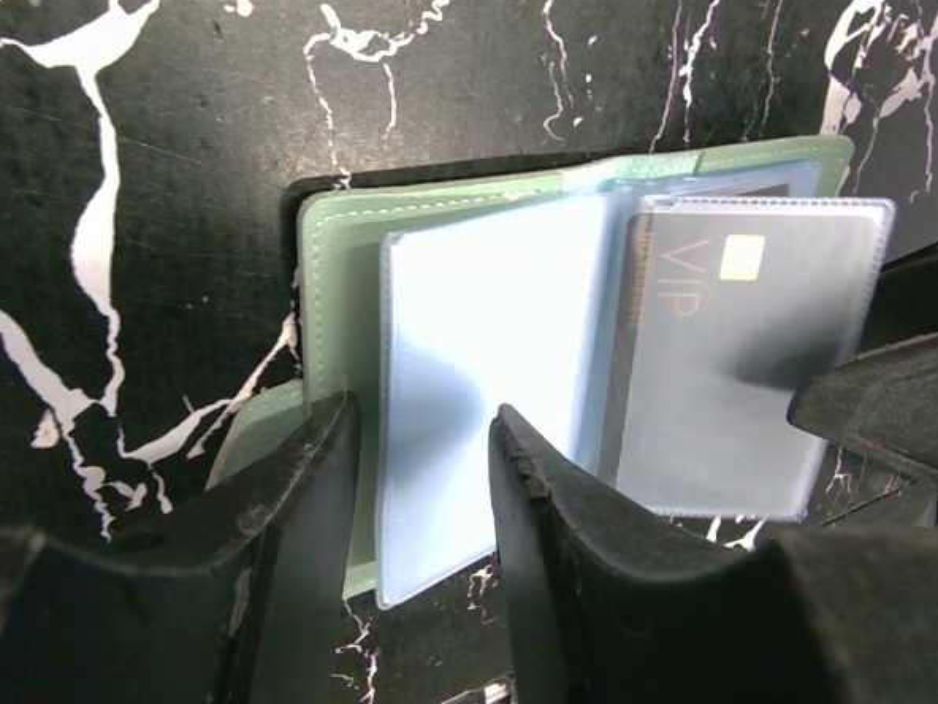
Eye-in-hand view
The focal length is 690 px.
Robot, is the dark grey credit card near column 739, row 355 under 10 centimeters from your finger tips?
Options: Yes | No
Yes

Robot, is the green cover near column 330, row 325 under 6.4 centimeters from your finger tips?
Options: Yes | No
Yes

